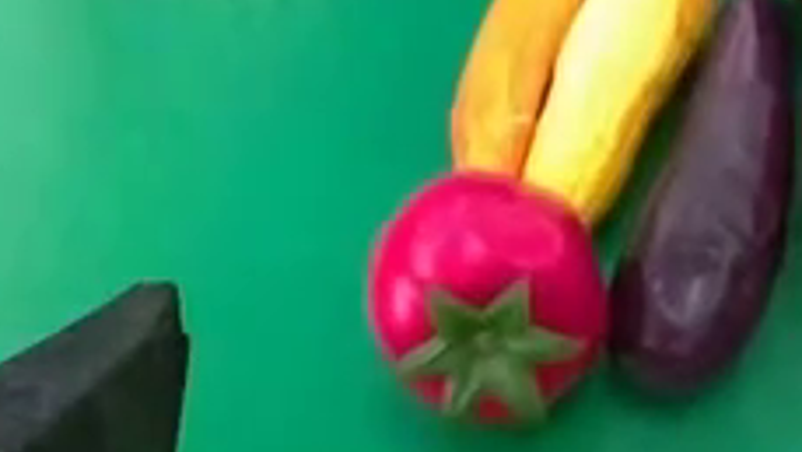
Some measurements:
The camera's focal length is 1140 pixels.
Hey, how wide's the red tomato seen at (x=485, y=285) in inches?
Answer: Approximately 2.5 inches.
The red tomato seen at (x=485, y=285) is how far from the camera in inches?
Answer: Approximately 11.7 inches.
